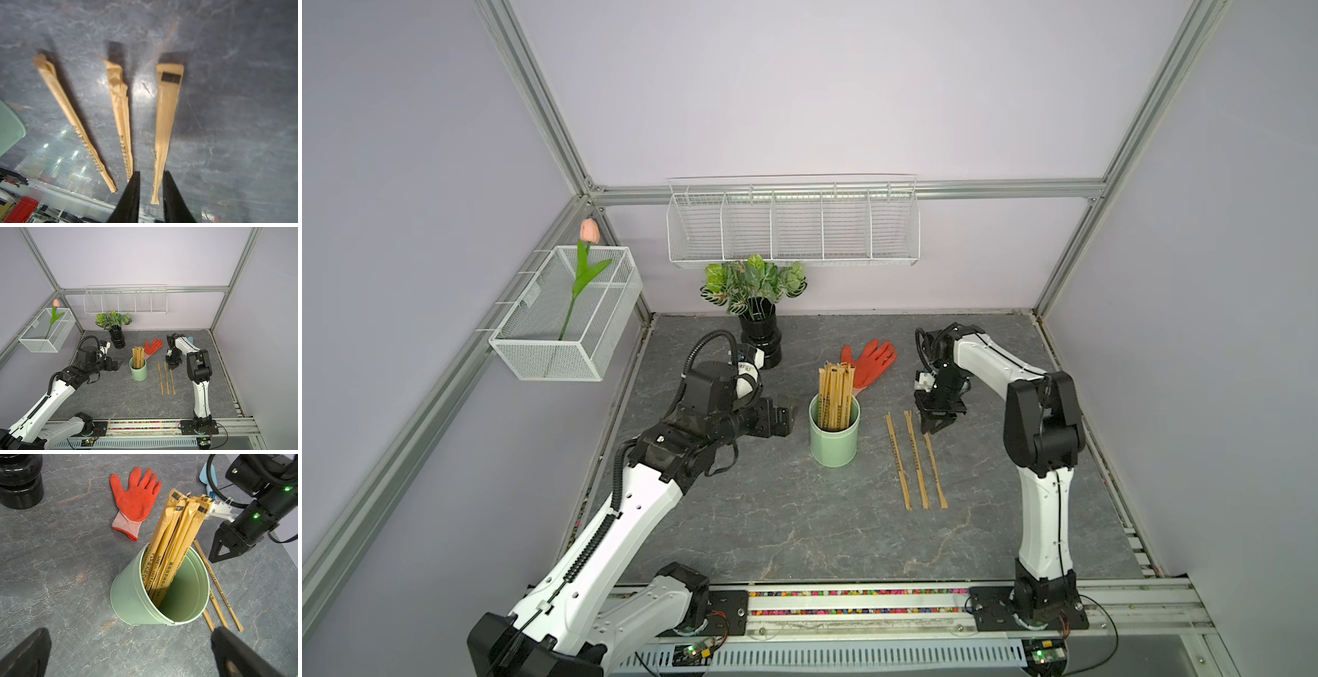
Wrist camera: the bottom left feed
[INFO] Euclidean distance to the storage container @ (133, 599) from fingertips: 13 centimeters
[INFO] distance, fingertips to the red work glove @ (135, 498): 38 centimeters
